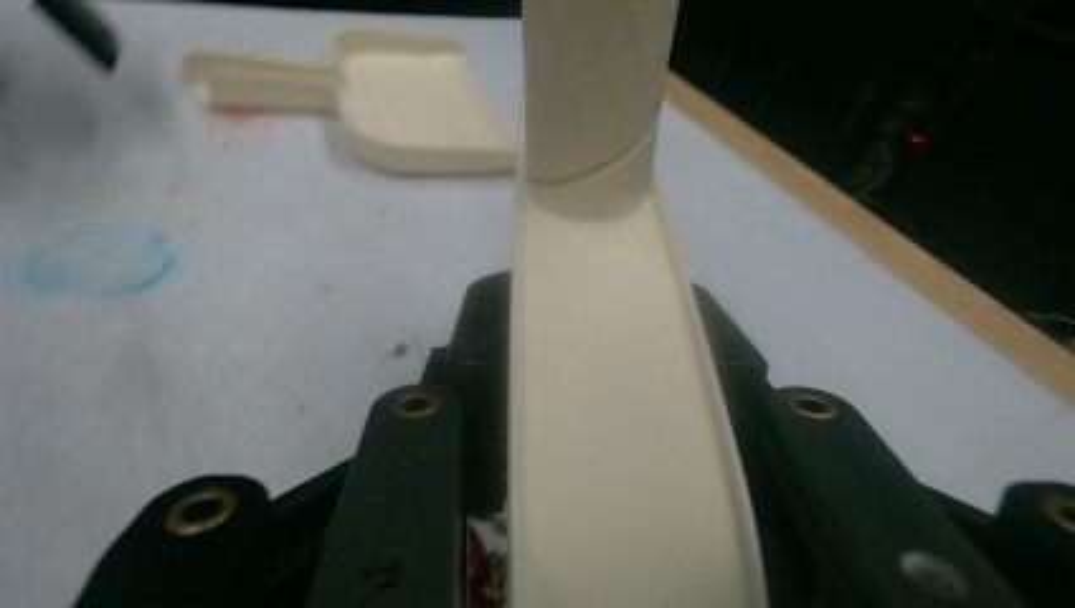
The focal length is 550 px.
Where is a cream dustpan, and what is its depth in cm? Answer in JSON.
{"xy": [396, 84], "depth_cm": 38.1}
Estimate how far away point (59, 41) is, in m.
0.332
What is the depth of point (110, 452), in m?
0.163
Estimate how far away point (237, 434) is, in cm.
17.5
